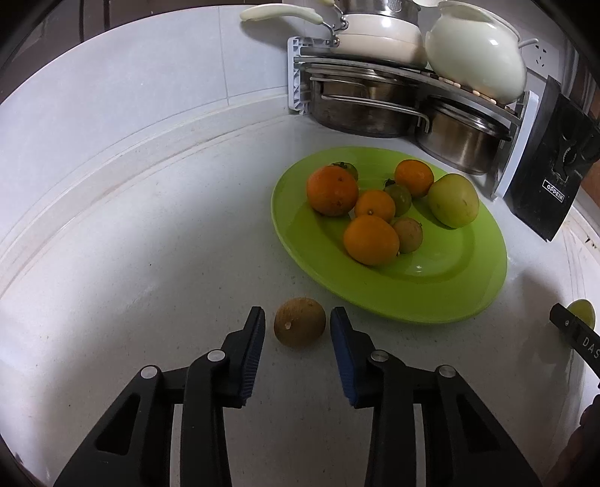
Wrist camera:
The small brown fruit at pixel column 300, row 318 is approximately 27 mm in width.
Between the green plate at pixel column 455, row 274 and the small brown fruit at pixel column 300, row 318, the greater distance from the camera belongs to the green plate.
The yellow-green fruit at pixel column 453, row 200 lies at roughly 157 mm from the camera.
